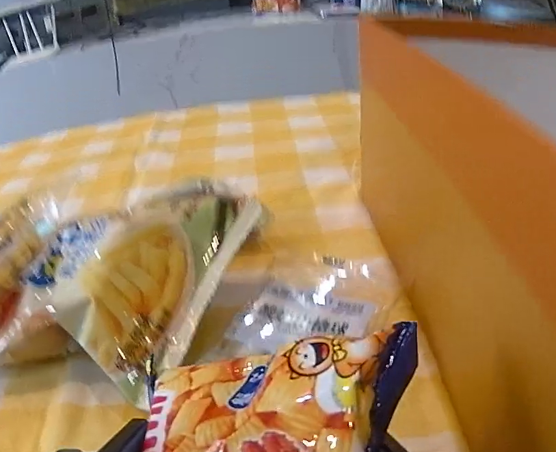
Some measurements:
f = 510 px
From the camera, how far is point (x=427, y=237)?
approximately 20 centimeters
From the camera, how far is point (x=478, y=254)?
approximately 15 centimeters
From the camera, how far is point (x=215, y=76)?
approximately 156 centimeters
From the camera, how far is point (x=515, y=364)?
approximately 13 centimeters
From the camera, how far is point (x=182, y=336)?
approximately 19 centimeters
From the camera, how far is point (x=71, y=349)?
approximately 21 centimeters
